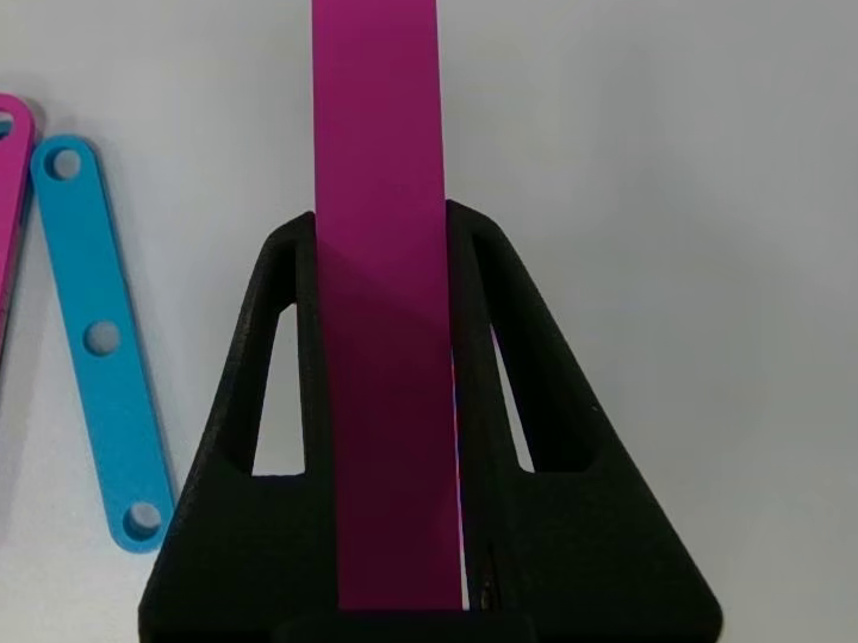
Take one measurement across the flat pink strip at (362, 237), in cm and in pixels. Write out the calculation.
Real size: about 2.0 cm
Opposite edges: (316, 240), (446, 234)
Apparent size = sqrt((446 - 316)^2 + (240 - 234)^2) = 130 px
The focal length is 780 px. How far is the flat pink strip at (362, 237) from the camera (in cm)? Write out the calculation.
Depth = focal length * real size / apparent size = 780 * 2.0 / 130 = 12.0 cm
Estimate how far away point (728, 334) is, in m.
0.233
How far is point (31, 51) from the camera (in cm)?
22.8
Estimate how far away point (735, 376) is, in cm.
23.1
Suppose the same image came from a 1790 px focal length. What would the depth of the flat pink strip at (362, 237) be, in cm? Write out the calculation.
Depth = focal length * real size / apparent size = 1790 * 2.0 / 130 = 27.5 cm
